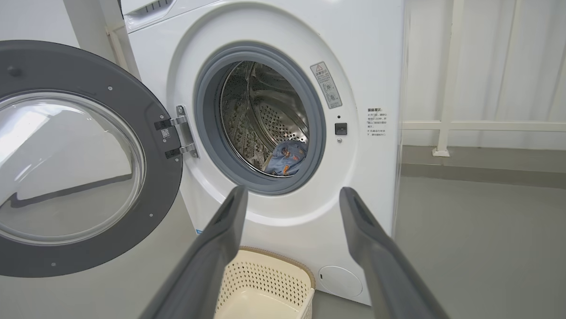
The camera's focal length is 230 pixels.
camera range to the white rail post @ (451,79): 897 mm
point (58,104) range from camera: 397 mm
point (299,36) depth estimate: 372 mm
point (427,140) camera range: 1091 mm
greater camera distance (point (178,14), point (137,217)): point (137,217)
depth at point (341,263): 500 mm
